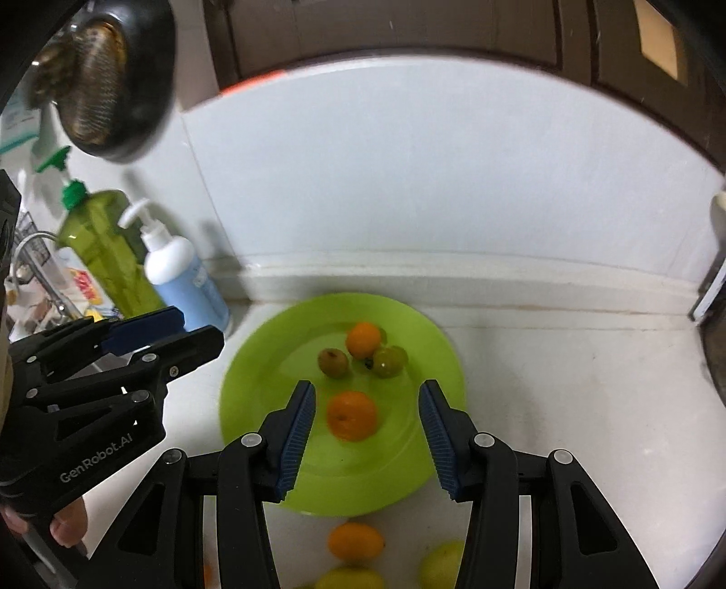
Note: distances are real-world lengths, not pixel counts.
pixel [467, 147] to pixel [443, 280] straight line: 137 mm
estimated depth of pixel [344, 138]: 200 mm
camera range to pixel [591, 378]: 217 mm
range to pixel [209, 426]: 232 mm
depth at pixel [334, 173]: 226 mm
viewer distance to pixel [443, 280]: 281 mm
pixel [334, 173] to pixel [591, 378] dist: 326 mm
more remote of pixel [467, 147] and pixel [445, 188]: Pixel [445, 188]
